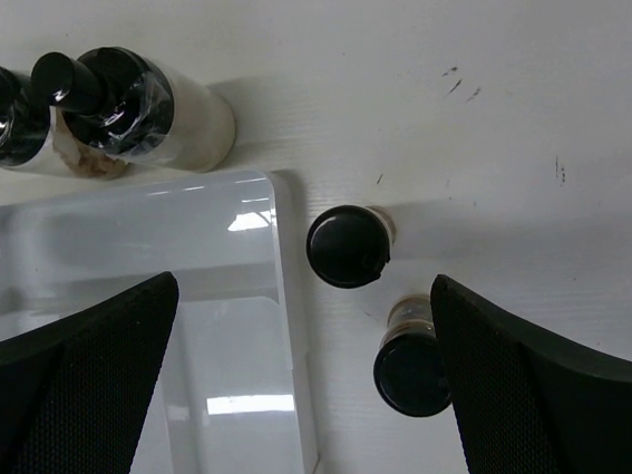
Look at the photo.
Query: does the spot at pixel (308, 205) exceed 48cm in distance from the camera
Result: No
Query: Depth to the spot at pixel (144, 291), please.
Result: About 12.3cm
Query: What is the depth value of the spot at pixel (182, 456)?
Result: About 35.5cm
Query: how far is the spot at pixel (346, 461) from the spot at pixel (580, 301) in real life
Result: About 20.1cm
